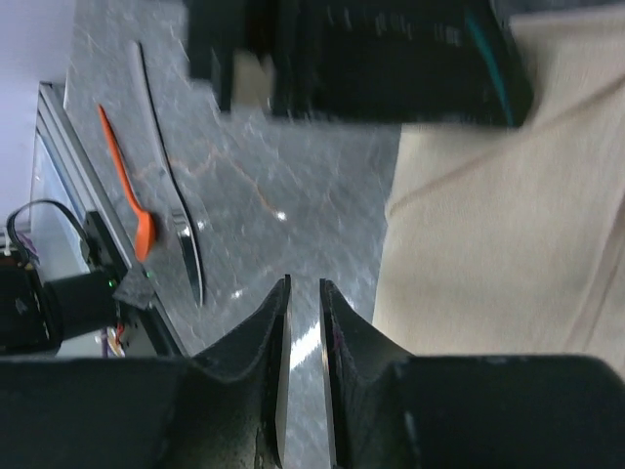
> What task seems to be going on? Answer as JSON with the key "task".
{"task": "handling items on a table with a cloth and utensils"}
> Could you estimate how much farther the orange spoon at column 122, row 176 is from the camera than point column 291, row 101 (mm)? Tell me briefly.
Roughly 269mm.
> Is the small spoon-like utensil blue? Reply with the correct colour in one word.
Orange
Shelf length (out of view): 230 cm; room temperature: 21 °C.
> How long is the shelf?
230 cm
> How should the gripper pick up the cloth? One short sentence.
Pinch a fold or edge of the cloth gently and lift it slowly.
